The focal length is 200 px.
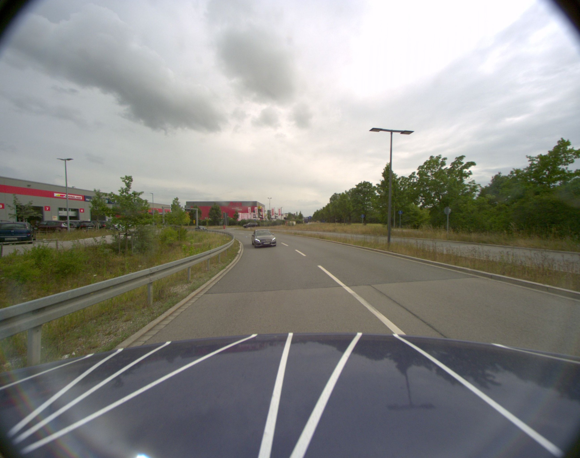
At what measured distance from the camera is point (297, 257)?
38.0 feet

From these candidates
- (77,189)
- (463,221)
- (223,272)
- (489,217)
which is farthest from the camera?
(77,189)

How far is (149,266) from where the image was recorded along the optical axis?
14684 millimetres

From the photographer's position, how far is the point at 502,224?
15.6 meters

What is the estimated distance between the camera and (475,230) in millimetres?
18178

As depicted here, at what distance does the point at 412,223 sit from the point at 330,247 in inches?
983

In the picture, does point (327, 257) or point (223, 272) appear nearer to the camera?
point (223, 272)

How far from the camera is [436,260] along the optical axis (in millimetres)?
8018

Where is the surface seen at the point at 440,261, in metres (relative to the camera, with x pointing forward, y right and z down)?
(7.62, 5.58, 1.14)

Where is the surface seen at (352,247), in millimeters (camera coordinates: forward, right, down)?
(13804, 4187, 1085)

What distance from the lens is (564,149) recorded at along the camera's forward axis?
15.4m

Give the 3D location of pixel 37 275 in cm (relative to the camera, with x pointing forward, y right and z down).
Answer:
(882, -1099, 193)

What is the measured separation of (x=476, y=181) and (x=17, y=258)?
34449mm

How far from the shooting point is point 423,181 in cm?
2230

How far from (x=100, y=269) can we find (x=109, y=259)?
0.78 meters

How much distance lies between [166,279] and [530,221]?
2083cm

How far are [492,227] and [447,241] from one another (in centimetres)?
567

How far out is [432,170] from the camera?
2163 centimetres

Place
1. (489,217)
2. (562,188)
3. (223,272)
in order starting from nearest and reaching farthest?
(223,272) < (562,188) < (489,217)

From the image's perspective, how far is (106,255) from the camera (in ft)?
41.5

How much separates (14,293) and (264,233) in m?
14.6

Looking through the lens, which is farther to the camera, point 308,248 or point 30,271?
point 308,248

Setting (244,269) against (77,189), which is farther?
(77,189)
